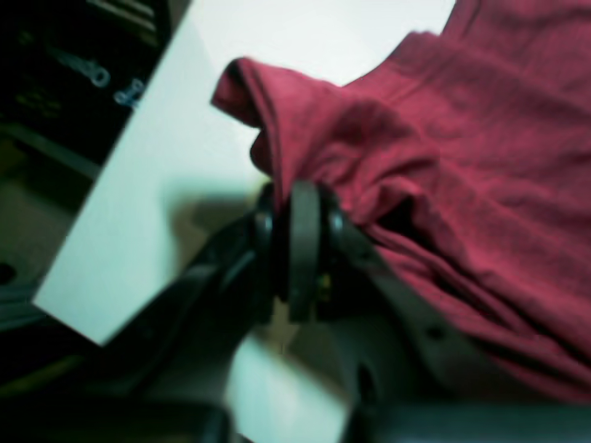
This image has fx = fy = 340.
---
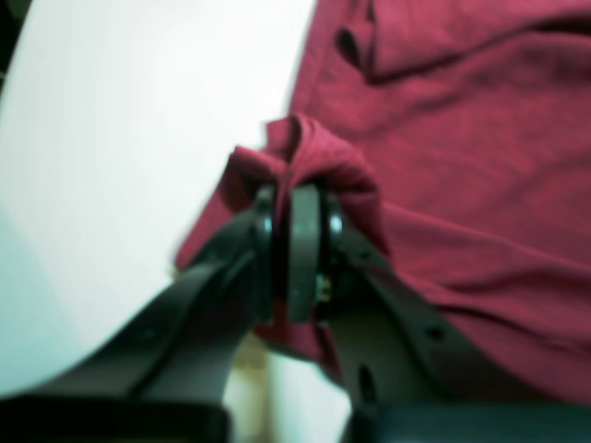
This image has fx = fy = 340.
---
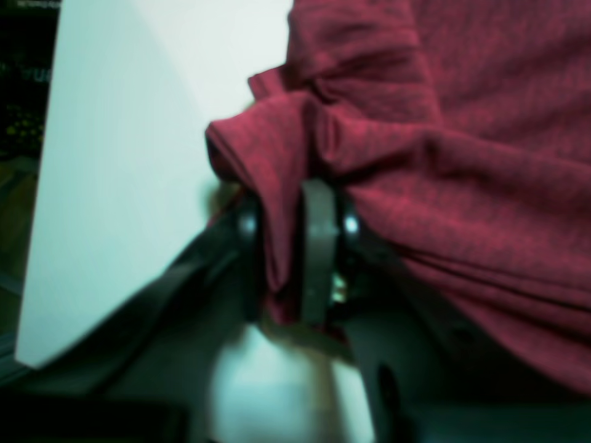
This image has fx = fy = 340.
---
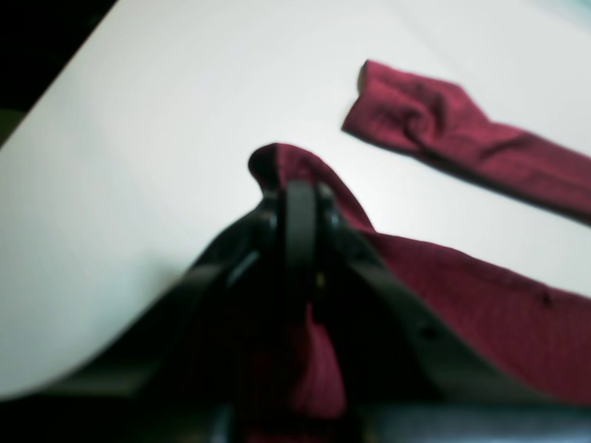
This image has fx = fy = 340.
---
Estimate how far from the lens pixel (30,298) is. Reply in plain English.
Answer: The photo places pixel (30,298) at a depth of 0.166 metres.
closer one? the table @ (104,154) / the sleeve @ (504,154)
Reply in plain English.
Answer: Of the table @ (104,154) and the sleeve @ (504,154), the one in front from the camera's view is the table.
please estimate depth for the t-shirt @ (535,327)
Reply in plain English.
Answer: The t-shirt @ (535,327) has a depth from the camera of 0.218 metres.
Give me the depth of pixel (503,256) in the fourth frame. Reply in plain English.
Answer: Along the camera's viewing axis, pixel (503,256) in the fourth frame is 0.231 metres out.
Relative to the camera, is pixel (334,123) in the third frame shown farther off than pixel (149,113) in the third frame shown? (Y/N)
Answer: N
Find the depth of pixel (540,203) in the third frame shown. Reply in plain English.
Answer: From where the picture was taken, pixel (540,203) in the third frame shown is about 0.105 metres away.
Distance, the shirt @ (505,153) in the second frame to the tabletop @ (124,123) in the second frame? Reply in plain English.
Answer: The estimated distance from the tabletop @ (124,123) in the second frame to the shirt @ (505,153) in the second frame is 0.185 metres.
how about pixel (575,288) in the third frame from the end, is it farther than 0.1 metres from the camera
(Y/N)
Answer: Y
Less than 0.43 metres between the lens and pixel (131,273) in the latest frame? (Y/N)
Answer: Y
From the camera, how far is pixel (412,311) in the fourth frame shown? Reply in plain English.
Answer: The camera is separated from pixel (412,311) in the fourth frame shown by 0.068 metres.
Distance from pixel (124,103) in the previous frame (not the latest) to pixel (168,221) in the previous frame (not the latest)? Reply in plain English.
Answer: The actual distance between pixel (168,221) in the previous frame (not the latest) and pixel (124,103) in the previous frame (not the latest) is close to 0.056 metres.
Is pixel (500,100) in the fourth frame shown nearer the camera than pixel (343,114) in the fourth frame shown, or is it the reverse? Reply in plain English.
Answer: Of pixel (500,100) in the fourth frame shown and pixel (343,114) in the fourth frame shown, the one in front from the camera's view is pixel (343,114) in the fourth frame shown.
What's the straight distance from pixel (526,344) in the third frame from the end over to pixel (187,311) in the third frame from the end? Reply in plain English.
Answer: Pixel (187,311) in the third frame from the end lies at a distance from pixel (526,344) in the third frame from the end of about 0.141 metres.
